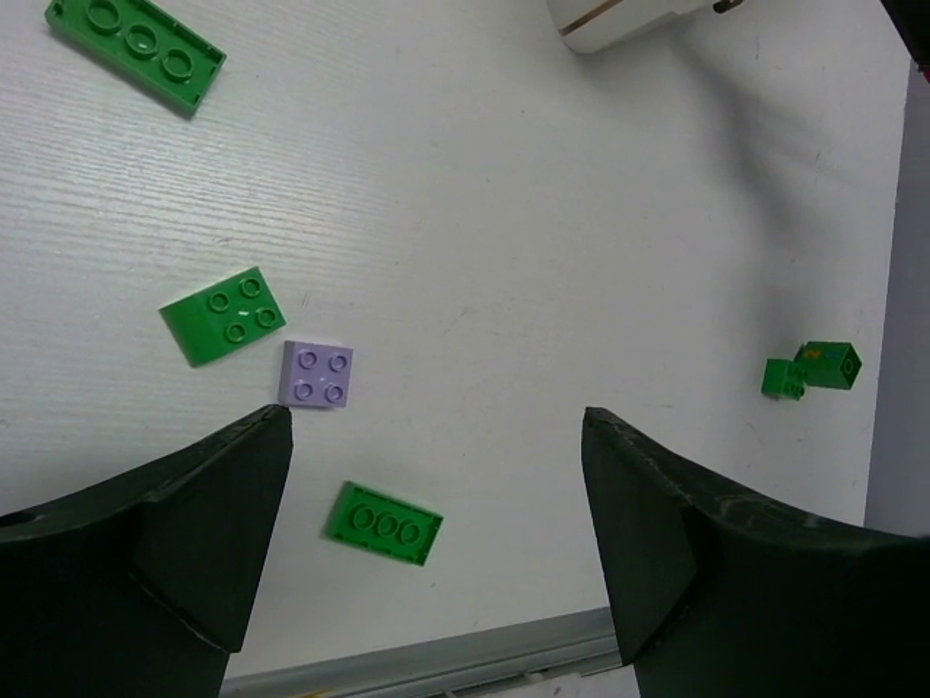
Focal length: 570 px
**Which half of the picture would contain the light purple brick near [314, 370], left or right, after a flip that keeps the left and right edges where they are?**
left

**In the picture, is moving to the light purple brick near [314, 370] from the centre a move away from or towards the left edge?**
towards

